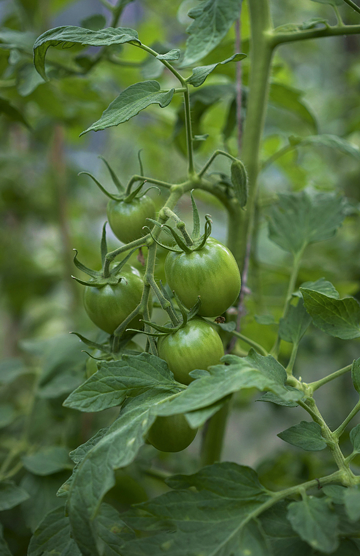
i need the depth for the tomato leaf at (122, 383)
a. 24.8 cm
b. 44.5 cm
b
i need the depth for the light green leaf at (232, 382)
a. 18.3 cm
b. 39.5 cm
b
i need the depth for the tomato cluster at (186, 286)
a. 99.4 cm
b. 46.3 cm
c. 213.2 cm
b
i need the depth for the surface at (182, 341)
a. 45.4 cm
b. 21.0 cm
a
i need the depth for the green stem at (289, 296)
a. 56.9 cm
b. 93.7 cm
a
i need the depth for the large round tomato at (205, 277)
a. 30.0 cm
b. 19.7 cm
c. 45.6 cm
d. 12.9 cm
c
